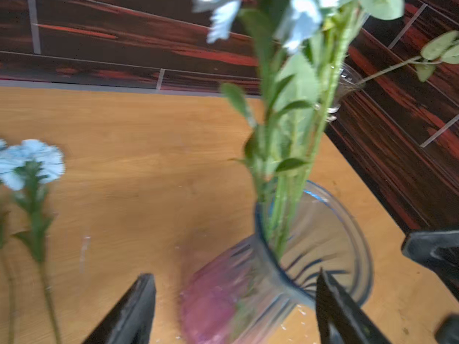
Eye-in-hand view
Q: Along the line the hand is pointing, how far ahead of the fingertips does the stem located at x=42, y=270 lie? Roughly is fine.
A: 0.13 meters
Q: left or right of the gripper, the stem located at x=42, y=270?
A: Left
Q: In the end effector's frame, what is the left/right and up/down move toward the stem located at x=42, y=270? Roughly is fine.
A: 0.21 meters left; 0.16 meters down
